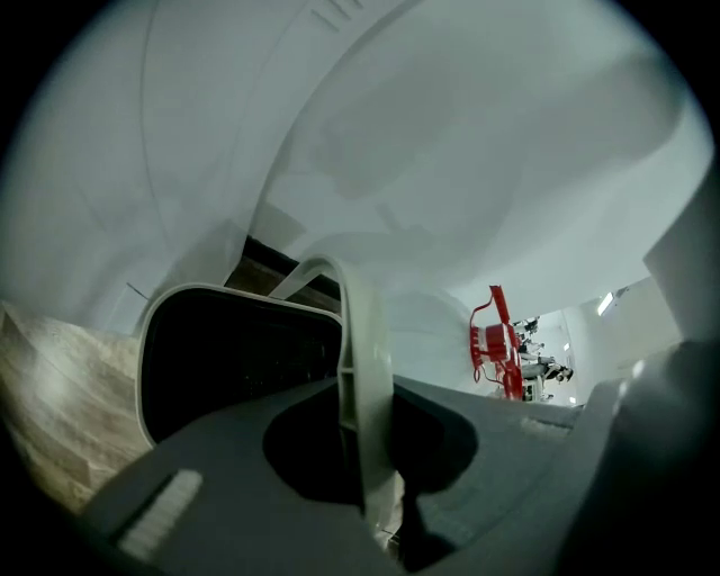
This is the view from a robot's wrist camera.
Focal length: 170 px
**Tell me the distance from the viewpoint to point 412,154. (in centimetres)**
19 cm

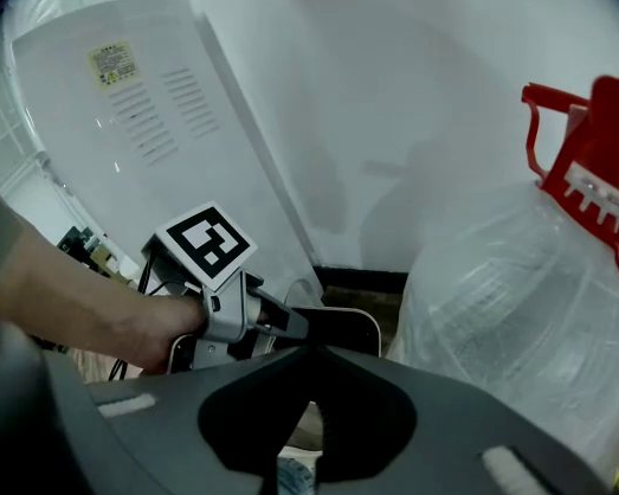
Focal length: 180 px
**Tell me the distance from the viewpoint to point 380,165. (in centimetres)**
27 cm

